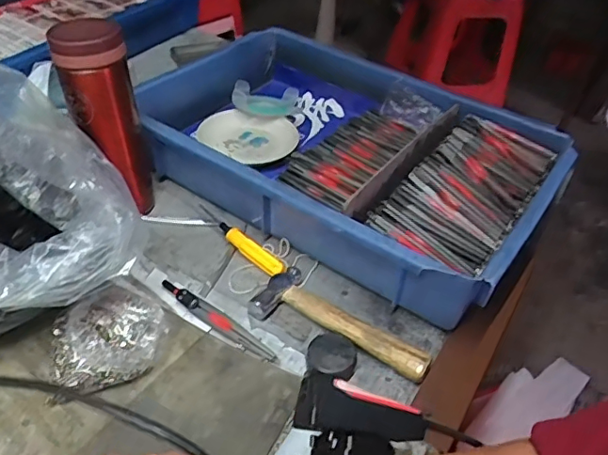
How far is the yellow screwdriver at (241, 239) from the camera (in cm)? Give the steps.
Edge pixels: (200, 206), (286, 269)
Physical size across the line of sight ≈ 10.4 cm
Size in the image = sqrt((286 - 200)^2 + (269 - 206)^2) = 107 px
Focal length ≈ 550 px
Depth = focal length * physical size / size in the image = 550 * 10.4 / 107 = 53.5 cm
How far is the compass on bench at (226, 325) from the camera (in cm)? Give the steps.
Edge pixels: (161, 283), (276, 360)
Physical size across the line of sight ≈ 12.0 cm
Size in the image = sqrt((276 - 161)^2 + (360 - 283)^2) = 138 px
Depth = focal length * physical size / size in the image = 550 * 12.0 / 138 = 47.8 cm
